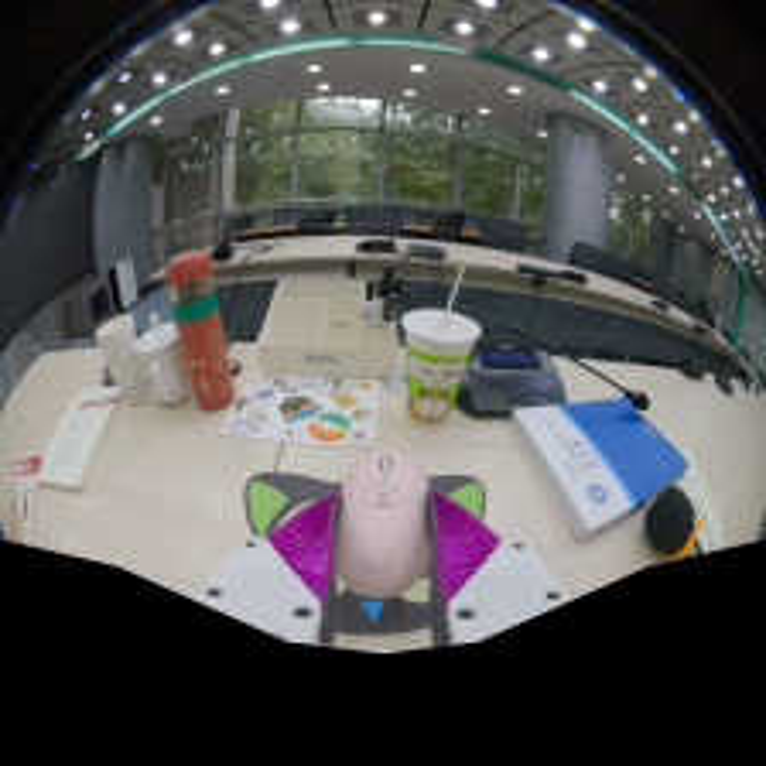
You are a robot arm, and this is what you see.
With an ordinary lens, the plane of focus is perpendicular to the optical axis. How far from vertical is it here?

Roughly 34°.

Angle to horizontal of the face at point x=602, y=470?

Roughly 2°.

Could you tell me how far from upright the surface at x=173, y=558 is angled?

Roughly 90°.

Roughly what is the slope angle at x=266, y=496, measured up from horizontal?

Roughly 1°.

